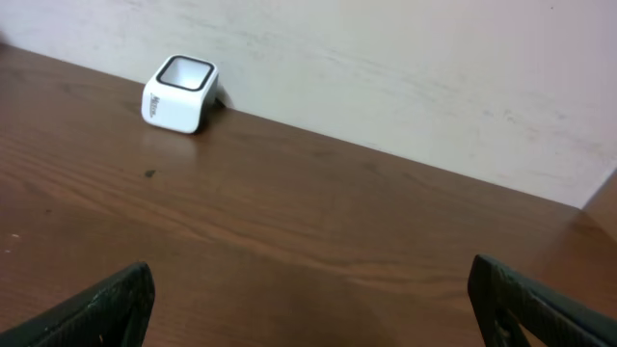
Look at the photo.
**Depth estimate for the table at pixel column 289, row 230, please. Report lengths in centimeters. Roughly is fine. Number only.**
36

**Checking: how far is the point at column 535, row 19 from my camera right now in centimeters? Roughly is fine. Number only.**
50

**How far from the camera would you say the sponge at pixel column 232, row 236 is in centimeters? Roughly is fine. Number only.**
no sponge in view

